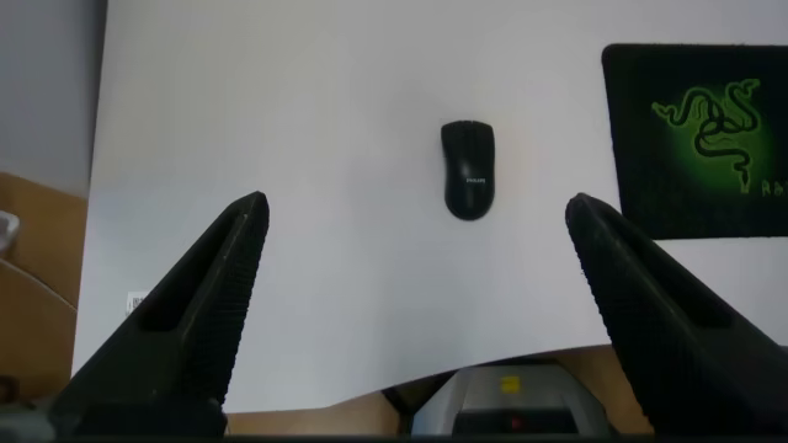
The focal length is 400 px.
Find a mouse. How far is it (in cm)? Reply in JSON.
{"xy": [466, 135], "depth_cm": 43.0}
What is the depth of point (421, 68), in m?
0.47
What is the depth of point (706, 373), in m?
0.07
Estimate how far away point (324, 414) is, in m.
0.41
